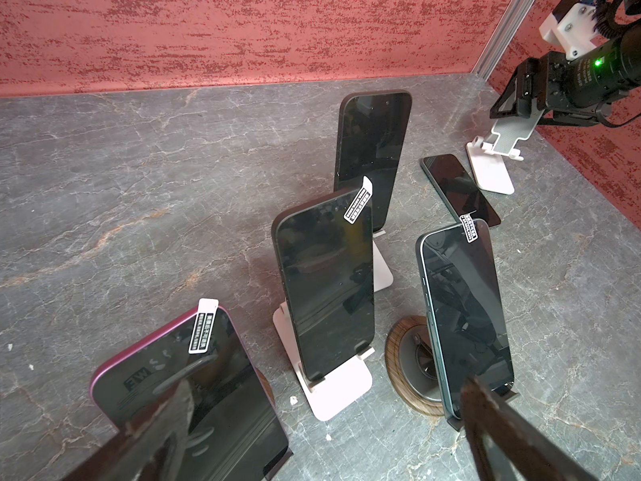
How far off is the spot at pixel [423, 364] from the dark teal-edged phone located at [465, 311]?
~9.1 cm

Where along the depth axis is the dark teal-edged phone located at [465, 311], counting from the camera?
~22.1 cm

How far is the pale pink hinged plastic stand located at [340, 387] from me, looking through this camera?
~26.4 cm

